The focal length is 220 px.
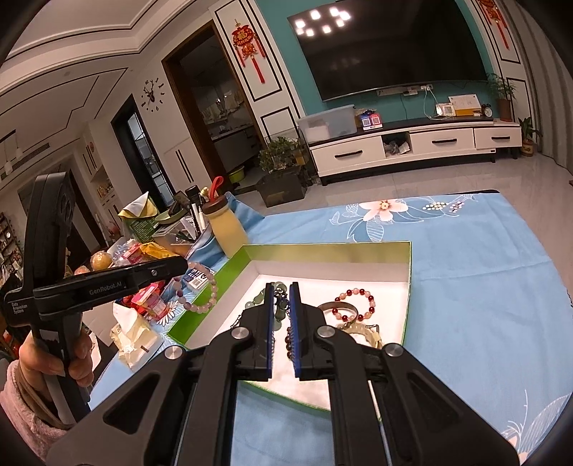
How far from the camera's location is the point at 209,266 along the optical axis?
50.8cm

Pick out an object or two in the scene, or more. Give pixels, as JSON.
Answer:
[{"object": "pale green bead strand", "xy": [278, 315]}]

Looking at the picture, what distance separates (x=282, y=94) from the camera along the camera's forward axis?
179.8cm

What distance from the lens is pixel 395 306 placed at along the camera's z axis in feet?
0.814

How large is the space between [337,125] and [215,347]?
1797mm

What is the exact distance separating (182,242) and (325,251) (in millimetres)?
407

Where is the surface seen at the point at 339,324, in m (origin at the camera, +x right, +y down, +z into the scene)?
(0.066, 0.107, 0.238)

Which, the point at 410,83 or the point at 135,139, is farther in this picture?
the point at 135,139

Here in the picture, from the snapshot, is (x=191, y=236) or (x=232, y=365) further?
(x=191, y=236)

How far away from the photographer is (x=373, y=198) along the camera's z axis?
4.739 ft

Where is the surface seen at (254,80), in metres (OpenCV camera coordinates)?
(-0.285, -1.496, 1.779)

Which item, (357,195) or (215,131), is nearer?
(357,195)

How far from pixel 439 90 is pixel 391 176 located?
3.261 ft

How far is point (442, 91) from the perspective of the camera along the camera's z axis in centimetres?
124.7

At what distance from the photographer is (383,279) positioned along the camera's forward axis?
0.285 meters

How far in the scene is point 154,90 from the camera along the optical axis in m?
2.134

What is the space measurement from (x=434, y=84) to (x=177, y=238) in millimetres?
2185

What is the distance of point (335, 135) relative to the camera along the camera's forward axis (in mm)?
1619
